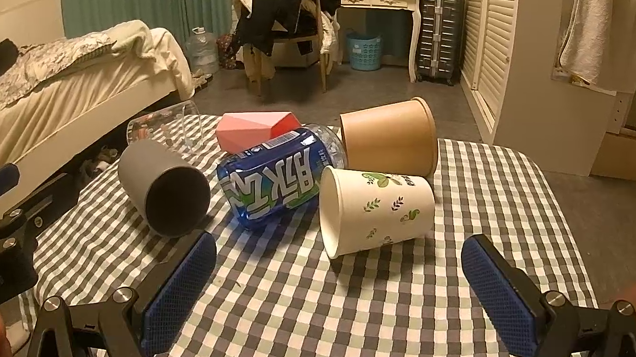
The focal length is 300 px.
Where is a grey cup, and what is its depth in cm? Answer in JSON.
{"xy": [168, 190], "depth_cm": 26.3}
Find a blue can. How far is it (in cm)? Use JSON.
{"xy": [272, 178], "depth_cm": 23.1}
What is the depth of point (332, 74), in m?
2.383
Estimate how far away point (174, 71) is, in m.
1.364
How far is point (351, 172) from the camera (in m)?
0.217
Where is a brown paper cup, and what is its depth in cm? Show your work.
Location: (392, 139)
Edge pixels: (346, 150), (435, 134)
Apparent size = √((435 − 346)² + (150 − 134)²) = 90 px
Actual size ≈ 8.7 cm
Distance from the camera = focal length × actual size / apparent size = 300 × 8.7 / 90 = 29.0 cm
